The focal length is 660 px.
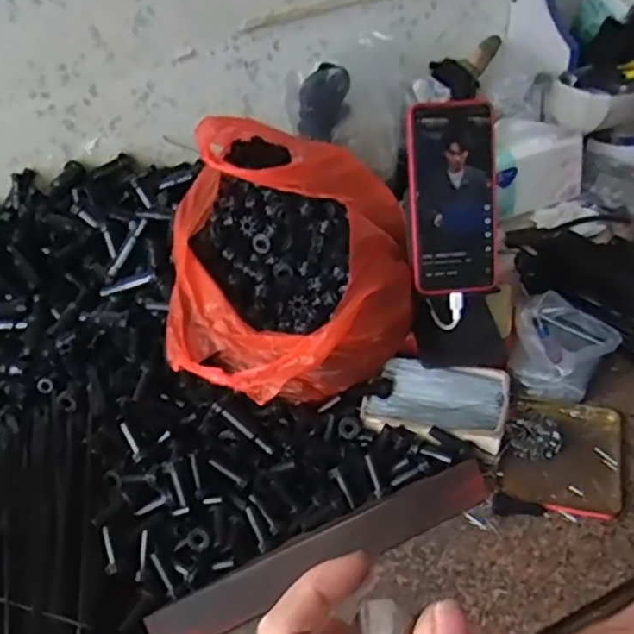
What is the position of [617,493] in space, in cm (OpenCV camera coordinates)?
(24.9, 14.7, 52.5)

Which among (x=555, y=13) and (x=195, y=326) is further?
(x=555, y=13)

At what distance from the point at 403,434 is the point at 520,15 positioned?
2.118 feet

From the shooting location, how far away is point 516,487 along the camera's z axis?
54.2 centimetres

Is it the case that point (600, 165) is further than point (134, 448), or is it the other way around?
point (600, 165)

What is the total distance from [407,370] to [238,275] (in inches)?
7.11

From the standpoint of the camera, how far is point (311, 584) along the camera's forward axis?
8.64 inches

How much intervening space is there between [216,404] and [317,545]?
149 mm

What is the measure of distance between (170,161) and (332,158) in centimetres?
28.2

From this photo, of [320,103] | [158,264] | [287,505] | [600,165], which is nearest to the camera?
[287,505]

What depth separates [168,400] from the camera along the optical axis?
2.013 feet

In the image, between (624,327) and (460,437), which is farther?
(624,327)

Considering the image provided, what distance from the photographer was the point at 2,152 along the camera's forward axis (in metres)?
0.780

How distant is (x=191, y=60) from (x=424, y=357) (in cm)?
44.7

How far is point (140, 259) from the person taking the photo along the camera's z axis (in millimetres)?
691

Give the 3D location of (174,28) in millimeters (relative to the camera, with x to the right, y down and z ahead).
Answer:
(-157, -318, 774)

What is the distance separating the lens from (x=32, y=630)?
432 mm

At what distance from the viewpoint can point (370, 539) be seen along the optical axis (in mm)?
517

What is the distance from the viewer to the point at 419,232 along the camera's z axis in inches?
23.40

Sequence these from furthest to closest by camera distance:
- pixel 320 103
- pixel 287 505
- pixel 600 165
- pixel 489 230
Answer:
pixel 600 165, pixel 320 103, pixel 489 230, pixel 287 505

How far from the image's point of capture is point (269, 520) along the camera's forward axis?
531 mm

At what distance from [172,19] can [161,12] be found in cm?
1.4

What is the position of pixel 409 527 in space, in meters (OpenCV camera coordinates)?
(0.076, 0.174, 0.525)
